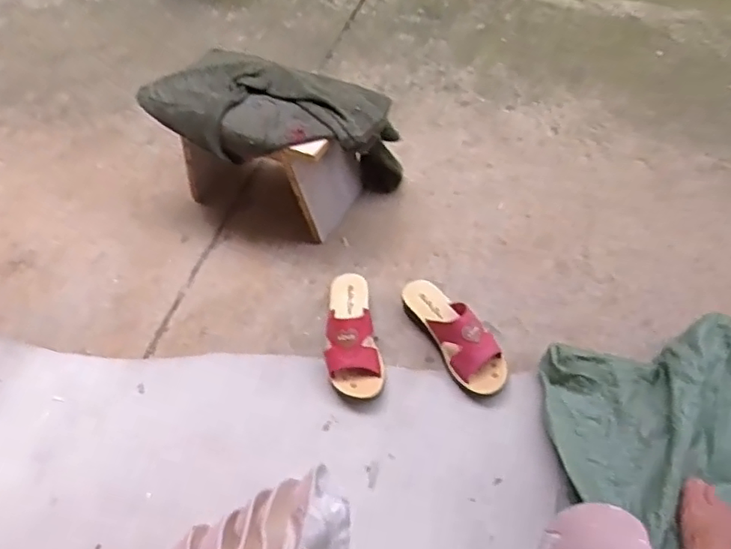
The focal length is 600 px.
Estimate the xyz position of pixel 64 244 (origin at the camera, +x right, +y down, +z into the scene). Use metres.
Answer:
(-0.582, -0.059, 1.153)

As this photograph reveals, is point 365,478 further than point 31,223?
No

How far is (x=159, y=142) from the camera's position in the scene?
132.8 cm

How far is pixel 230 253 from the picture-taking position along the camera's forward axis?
112.8cm

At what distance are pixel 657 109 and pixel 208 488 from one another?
1.18 metres

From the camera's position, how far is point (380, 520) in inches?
32.94

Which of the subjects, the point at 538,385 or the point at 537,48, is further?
the point at 537,48

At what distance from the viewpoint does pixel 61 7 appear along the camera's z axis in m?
1.73

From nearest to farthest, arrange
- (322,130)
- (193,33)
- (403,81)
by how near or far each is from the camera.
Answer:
(322,130), (403,81), (193,33)

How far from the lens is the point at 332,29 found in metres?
1.58

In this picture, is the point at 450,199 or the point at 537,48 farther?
the point at 537,48

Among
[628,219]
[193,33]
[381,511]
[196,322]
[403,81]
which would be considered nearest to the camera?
[381,511]

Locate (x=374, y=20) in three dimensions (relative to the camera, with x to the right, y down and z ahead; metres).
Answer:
(0.025, -0.676, 1.589)

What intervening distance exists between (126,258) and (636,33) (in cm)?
132.9

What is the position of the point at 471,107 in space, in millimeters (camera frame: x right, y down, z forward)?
(239, -375, 1341)

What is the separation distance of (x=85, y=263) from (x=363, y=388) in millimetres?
597

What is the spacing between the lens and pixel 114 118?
1.41m

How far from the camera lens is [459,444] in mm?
886

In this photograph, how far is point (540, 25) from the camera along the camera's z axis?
155.8cm

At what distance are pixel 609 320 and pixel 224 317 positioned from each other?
65.5cm

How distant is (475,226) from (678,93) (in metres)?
0.63

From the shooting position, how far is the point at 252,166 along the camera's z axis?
123.7 centimetres

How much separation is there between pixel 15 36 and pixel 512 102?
1.36 metres
